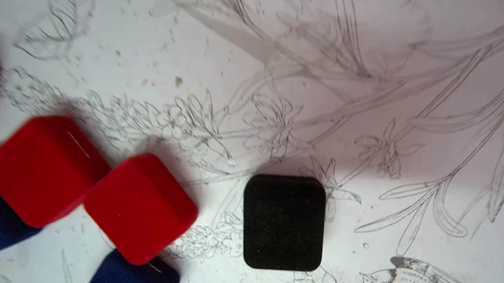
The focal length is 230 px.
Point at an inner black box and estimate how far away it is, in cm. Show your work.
Pixel: (283, 200)
Edge pixels: (243, 220), (323, 225)
Span in the image = √((323 - 243)² + (225 - 220)²) = 80 px
True span ≈ 5.2 cm
Distance = focal length · true span / span in the image = 230 · 5.2 / 80 = 14.9 cm
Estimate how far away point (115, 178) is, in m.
0.150
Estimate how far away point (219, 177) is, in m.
0.172
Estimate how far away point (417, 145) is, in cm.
16.4
